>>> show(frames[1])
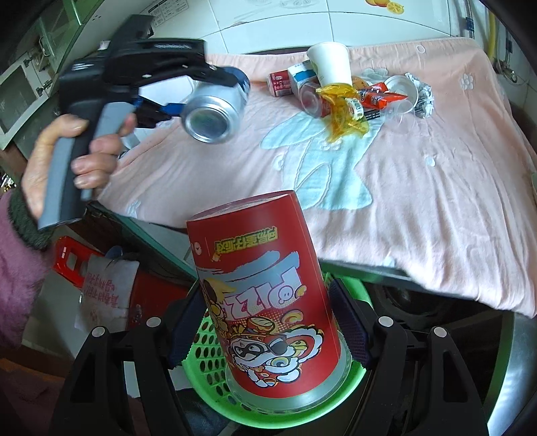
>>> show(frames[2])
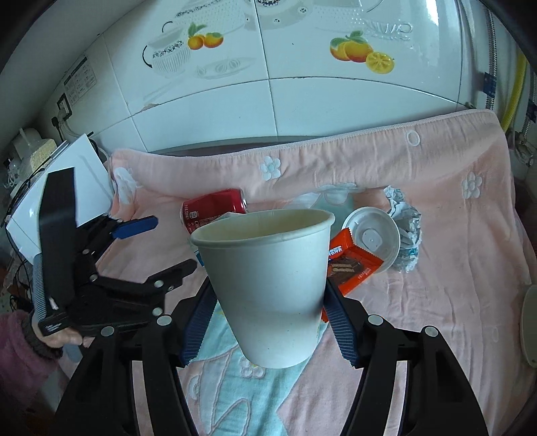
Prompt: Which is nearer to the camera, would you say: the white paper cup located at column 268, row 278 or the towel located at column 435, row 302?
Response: the white paper cup

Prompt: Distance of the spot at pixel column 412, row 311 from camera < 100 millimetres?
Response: no

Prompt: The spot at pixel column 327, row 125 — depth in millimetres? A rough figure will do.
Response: 305 millimetres

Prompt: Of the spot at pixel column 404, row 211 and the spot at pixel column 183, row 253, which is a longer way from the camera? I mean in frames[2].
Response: the spot at pixel column 183, row 253

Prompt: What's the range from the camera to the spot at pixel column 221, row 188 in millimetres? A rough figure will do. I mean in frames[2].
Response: 384 millimetres

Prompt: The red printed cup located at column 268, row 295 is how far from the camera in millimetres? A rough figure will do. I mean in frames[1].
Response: 86 millimetres

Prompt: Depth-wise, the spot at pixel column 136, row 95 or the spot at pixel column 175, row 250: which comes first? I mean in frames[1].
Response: the spot at pixel column 136, row 95

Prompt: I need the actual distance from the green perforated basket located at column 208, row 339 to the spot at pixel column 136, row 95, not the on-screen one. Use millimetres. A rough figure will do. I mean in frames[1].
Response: 356 millimetres

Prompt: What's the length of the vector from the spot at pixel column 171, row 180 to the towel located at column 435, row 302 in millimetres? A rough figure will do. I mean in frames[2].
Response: 532 millimetres

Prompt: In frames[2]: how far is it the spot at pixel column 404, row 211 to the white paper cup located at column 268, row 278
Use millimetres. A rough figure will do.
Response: 268 millimetres

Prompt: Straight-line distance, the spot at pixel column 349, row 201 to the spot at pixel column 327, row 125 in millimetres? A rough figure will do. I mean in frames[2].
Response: 143 millimetres

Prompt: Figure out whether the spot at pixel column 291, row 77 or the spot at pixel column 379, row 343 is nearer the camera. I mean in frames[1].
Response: the spot at pixel column 379, row 343

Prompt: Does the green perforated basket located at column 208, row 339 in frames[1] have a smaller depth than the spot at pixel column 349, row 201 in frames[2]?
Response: yes

